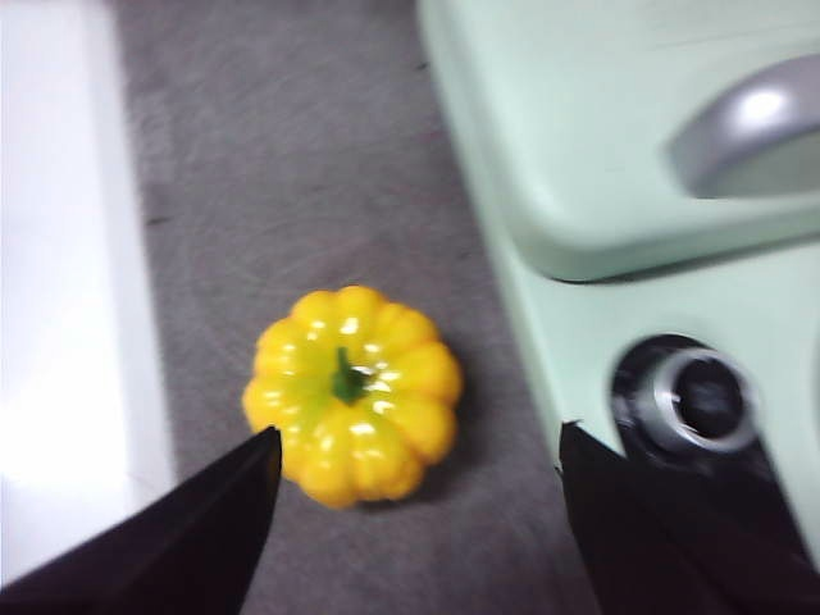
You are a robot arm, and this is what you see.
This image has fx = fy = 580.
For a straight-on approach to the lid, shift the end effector 64 mm to the right and 62 mm up.
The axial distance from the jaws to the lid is 108 mm.
